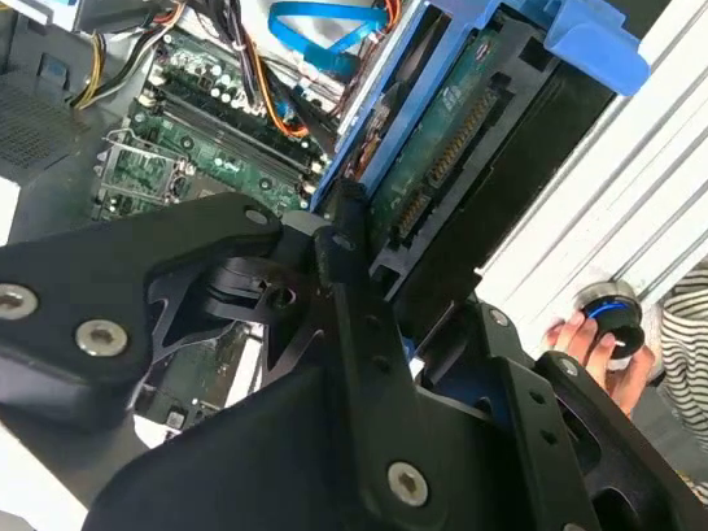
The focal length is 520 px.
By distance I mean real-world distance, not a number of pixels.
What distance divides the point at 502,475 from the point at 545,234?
1.503 feet

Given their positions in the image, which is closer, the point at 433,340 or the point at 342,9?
the point at 433,340

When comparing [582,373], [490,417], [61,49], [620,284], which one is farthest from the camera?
[620,284]

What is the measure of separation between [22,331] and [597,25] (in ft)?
0.341

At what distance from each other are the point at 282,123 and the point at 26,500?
396 mm

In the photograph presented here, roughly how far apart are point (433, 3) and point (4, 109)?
1.040 feet

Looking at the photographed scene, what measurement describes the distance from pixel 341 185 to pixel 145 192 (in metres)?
0.373

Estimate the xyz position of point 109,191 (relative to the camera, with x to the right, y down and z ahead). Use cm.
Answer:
(-22.7, -6.9, 47.6)

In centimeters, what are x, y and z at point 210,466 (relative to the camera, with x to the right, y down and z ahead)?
(-1.7, 2.4, 6.2)

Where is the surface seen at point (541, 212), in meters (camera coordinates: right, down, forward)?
(0.180, -0.051, 0.491)

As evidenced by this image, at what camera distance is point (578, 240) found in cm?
50.4

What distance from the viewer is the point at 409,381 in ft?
0.262

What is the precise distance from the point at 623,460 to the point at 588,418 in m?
0.011

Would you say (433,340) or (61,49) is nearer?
(433,340)

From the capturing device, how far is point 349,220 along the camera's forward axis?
0.439ft

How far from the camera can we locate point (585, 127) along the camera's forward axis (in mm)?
104

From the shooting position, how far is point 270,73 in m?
0.409

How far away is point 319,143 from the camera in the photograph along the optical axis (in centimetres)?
42.9

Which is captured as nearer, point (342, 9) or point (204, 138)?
point (342, 9)

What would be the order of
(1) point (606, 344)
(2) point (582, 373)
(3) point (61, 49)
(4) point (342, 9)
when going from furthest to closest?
(1) point (606, 344) > (3) point (61, 49) > (4) point (342, 9) > (2) point (582, 373)

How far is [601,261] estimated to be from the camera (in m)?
0.515

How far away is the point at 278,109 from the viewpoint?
424 millimetres

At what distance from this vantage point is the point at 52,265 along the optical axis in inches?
2.87
